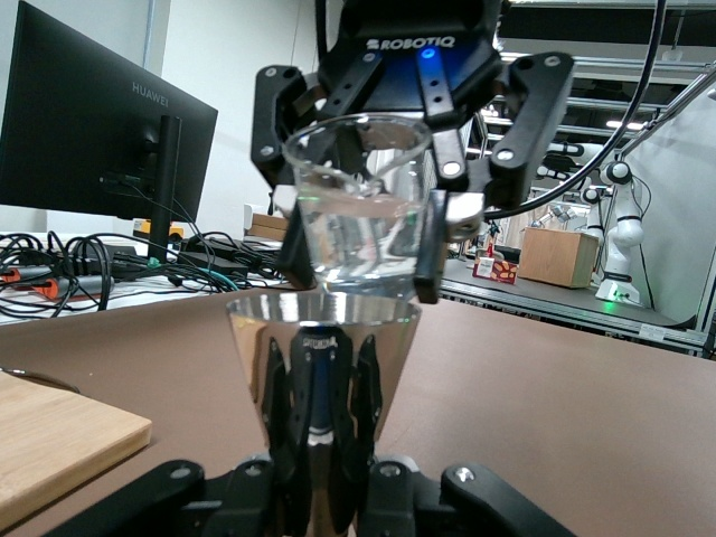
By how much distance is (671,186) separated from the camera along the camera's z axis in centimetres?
232.0

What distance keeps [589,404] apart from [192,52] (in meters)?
3.291

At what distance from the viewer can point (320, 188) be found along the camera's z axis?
155mm

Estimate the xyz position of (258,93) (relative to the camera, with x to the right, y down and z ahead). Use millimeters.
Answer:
(-51, -90, 215)

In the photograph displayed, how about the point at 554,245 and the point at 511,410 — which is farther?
the point at 554,245

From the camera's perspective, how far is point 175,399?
1.233 ft

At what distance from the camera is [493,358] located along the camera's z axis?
2.315ft

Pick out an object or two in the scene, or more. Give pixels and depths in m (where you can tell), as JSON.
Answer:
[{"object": "beaker", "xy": [358, 219]}, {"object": "steel cup", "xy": [326, 346], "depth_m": 0.097}]

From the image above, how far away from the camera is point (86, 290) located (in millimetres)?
641

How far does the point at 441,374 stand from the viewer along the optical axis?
57.8 cm

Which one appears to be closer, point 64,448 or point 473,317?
point 64,448

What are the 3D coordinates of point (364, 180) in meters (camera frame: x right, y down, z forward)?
(0.001, -0.033, 0.156)

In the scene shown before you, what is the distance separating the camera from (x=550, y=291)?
221.2 cm

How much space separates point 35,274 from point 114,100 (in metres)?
0.403

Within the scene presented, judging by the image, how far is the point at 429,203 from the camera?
0.161 meters

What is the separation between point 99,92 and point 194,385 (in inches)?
27.06

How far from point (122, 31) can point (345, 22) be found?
303.2 centimetres

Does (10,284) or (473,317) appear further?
(473,317)
